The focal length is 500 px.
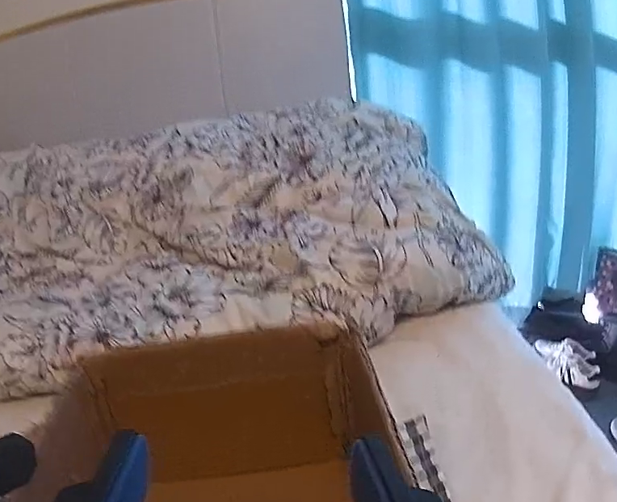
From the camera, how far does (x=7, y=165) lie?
0.977 m

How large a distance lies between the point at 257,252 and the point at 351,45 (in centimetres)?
87.6

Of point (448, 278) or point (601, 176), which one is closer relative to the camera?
point (448, 278)

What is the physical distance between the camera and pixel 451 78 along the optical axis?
1361 millimetres

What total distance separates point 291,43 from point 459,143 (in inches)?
22.53

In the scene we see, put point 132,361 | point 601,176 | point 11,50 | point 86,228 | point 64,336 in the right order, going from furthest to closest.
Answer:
point 601,176 → point 11,50 → point 86,228 → point 64,336 → point 132,361

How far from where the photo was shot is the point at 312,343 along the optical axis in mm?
376

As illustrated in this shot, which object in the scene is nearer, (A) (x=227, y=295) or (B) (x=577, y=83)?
(A) (x=227, y=295)

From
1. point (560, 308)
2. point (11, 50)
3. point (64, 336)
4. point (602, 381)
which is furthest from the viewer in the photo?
point (560, 308)

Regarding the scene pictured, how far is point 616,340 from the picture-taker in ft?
4.575

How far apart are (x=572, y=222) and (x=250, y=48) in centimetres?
119.4

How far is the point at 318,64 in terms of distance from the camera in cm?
124.8

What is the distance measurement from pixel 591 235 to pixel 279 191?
1.387m

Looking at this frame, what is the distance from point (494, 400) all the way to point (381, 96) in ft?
3.505

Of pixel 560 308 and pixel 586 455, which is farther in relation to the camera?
pixel 560 308

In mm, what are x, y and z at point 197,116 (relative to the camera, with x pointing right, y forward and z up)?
(-281, 1253, 358)

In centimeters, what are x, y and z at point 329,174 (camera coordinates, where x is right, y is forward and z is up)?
(3.3, 76.2, 11.8)

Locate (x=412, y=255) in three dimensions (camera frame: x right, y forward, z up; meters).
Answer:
(0.124, 0.589, -0.003)

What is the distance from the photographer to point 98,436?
352mm

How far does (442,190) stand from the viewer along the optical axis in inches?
29.00

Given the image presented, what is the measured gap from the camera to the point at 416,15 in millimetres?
1284

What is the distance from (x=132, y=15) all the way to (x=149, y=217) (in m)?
0.681

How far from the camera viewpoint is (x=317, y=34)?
47.95 inches
